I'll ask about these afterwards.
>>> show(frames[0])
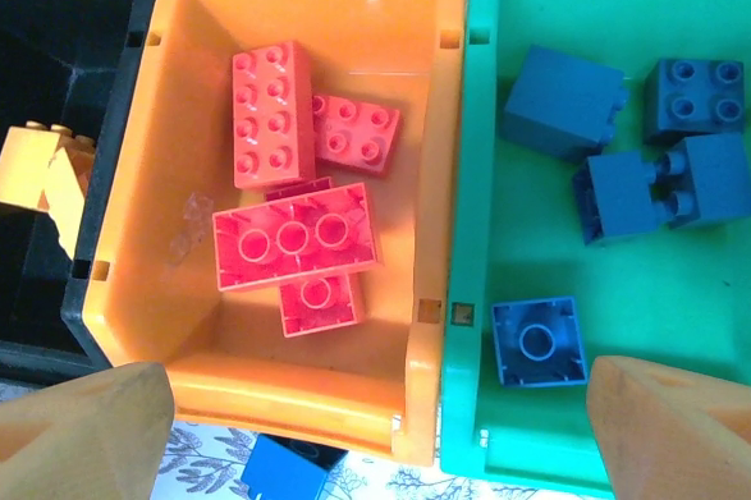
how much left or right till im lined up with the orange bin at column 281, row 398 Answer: 1.4 in left
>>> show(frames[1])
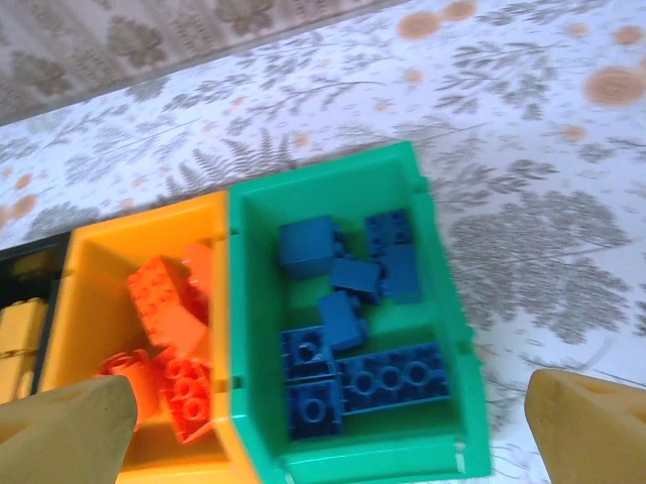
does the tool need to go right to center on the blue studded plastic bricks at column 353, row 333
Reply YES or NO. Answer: YES
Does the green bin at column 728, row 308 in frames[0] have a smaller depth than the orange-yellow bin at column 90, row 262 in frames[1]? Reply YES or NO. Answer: YES
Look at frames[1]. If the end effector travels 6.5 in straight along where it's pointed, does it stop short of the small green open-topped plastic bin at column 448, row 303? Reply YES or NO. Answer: NO
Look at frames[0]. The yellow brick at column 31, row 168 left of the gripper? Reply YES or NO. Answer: YES
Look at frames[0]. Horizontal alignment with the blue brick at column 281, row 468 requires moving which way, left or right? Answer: left
